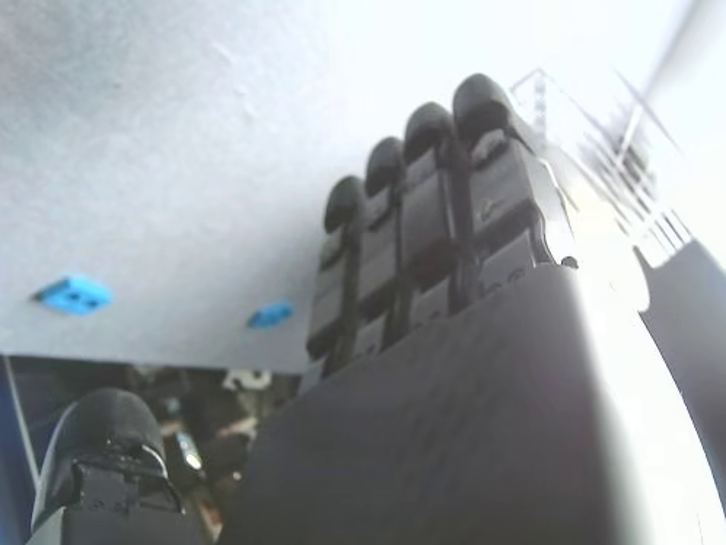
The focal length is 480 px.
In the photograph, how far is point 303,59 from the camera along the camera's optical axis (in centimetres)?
25.1

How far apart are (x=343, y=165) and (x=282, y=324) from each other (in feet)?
1.08

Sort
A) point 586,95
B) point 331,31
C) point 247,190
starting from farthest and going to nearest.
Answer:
point 586,95 → point 247,190 → point 331,31

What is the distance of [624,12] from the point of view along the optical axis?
366 millimetres

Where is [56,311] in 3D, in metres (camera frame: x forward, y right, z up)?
(0.347, -0.224, -0.028)

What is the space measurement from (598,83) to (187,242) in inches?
15.63

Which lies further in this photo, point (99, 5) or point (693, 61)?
point (693, 61)

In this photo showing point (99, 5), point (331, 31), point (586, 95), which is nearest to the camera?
point (99, 5)

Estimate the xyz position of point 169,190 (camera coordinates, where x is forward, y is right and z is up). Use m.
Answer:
(0.291, -0.117, 0.050)

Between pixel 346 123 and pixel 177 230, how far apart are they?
0.14 metres

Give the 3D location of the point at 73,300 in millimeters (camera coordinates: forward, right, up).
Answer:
(335, -203, -20)

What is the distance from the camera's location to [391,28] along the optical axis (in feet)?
0.86

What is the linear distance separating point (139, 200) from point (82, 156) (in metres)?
0.05

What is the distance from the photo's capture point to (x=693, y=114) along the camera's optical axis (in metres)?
0.48

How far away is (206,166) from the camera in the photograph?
288 millimetres

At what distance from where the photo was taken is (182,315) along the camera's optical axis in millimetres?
462

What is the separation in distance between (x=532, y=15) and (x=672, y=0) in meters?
0.16

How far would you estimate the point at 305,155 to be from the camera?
12.86 inches

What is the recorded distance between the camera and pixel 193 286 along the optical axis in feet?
1.38

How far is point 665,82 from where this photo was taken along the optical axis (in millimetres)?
480

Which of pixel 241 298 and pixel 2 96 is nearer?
pixel 2 96

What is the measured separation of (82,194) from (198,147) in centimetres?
6.7
